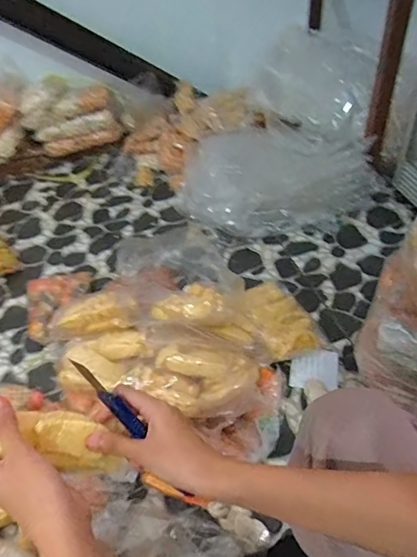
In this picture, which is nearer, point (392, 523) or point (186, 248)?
point (392, 523)

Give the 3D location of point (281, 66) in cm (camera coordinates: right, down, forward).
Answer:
(19.4, -56.3, 118.2)

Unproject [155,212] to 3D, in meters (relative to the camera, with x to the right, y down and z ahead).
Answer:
(-0.145, -0.182, 1.220)

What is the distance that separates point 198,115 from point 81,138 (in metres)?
0.355

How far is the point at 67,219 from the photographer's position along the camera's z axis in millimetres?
1233

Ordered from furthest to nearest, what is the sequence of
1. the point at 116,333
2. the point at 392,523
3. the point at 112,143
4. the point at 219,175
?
the point at 112,143, the point at 219,175, the point at 116,333, the point at 392,523

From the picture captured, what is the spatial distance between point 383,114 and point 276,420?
0.786 meters

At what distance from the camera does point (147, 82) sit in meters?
1.276

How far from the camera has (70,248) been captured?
1152 mm

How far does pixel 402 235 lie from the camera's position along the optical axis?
1086 mm

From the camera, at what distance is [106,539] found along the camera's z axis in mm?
637

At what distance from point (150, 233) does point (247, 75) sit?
0.566 meters

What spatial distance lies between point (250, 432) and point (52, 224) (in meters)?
0.799

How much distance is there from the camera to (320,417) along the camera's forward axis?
45.5 cm

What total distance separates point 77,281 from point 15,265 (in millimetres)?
201

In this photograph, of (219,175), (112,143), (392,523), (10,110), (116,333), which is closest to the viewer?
(392,523)

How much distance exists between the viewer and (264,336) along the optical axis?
2.814ft

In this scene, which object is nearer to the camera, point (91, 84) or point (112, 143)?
point (91, 84)

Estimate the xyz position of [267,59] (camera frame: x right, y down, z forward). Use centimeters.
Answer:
(16.0, -59.0, 119.6)

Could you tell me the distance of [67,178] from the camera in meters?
1.341

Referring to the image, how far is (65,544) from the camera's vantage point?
11.77 inches
